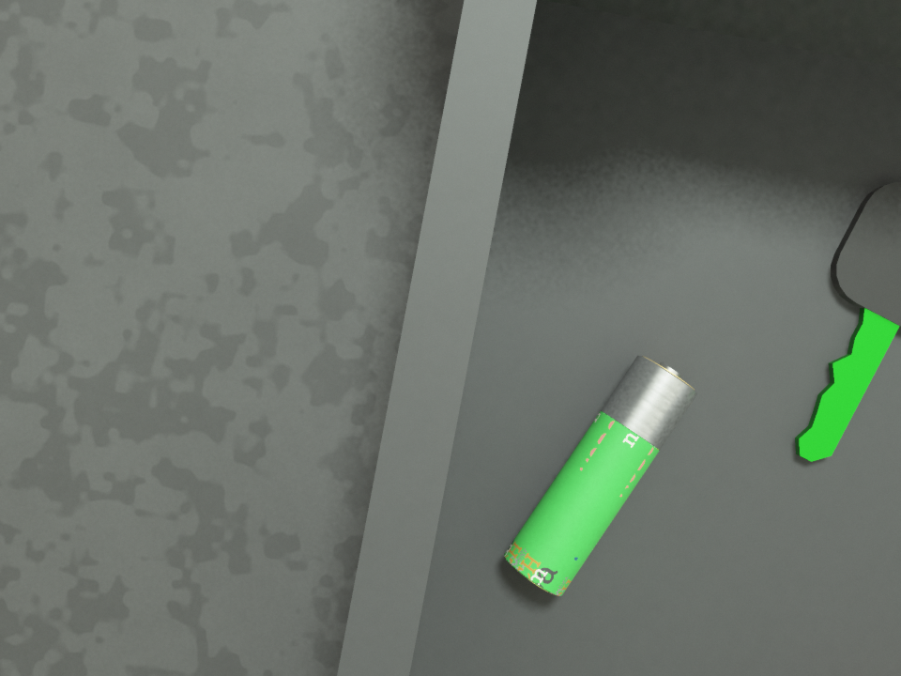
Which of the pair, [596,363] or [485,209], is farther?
[596,363]

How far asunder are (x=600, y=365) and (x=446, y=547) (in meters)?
0.050

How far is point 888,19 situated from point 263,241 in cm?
13.1

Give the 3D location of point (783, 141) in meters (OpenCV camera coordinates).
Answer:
(0.070, -0.041, 0.221)

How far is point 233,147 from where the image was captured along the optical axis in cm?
22.4

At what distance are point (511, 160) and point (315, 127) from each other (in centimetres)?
4.2

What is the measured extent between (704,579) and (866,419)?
1.90 inches

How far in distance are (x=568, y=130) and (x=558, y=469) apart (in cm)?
7.1

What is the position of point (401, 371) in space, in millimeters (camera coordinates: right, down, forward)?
(-7, 5, 149)

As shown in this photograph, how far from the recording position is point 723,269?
221mm

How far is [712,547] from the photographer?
221 millimetres

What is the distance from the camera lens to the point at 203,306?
22.4 centimetres

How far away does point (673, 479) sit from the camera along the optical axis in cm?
22.1

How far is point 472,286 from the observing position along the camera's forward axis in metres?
0.149

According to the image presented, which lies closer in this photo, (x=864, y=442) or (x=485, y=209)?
(x=485, y=209)

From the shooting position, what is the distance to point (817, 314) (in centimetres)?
22.1

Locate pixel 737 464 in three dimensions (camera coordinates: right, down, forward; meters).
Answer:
(0.061, 0.027, 0.221)

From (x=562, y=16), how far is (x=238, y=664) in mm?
154

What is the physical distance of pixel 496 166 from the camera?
149mm

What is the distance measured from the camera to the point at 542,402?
0.221m
